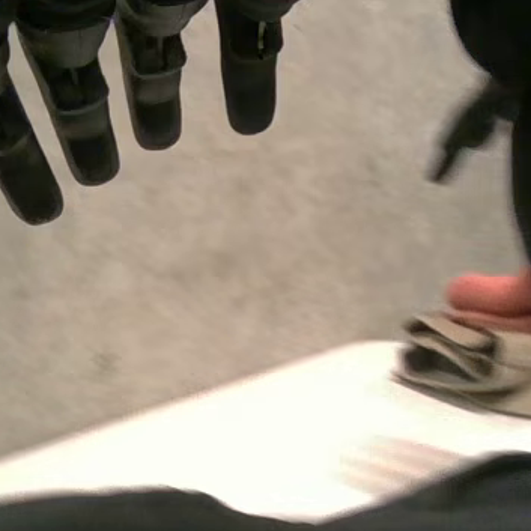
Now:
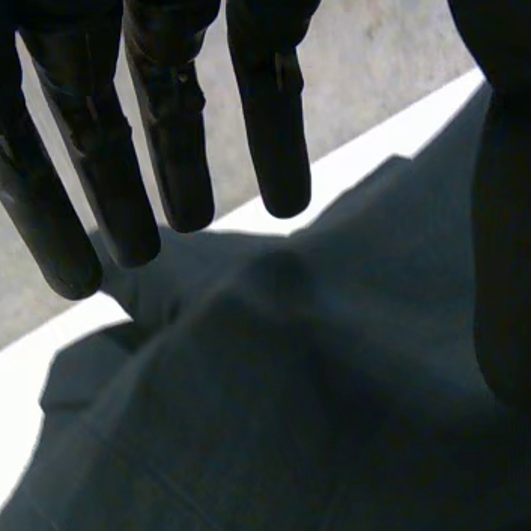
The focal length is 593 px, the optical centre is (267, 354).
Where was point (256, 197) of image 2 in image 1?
[79, 435]
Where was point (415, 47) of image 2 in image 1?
[281, 322]
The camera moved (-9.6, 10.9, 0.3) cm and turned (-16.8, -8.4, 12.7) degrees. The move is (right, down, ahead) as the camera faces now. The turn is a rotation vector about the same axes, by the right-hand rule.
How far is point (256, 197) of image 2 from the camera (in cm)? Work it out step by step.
Same point in image 1: (79, 435)
Lens distortion: small
With the camera's turn undone = (79, 435) rotated by (16.8, 8.4, -12.7) degrees = (174, 290)
Shift in y = 290 - 197 = 93 px
Pixels from centre = 290 - 354 = -64 px
Depth = (focal length * move down - pixels from centre * move ahead) / shift = (593 * 10.9 - (-64) * 0.3) / 93 = (6463.7 - (-19.2)) / 93 = 6482.9 / 93 = 69.7 cm
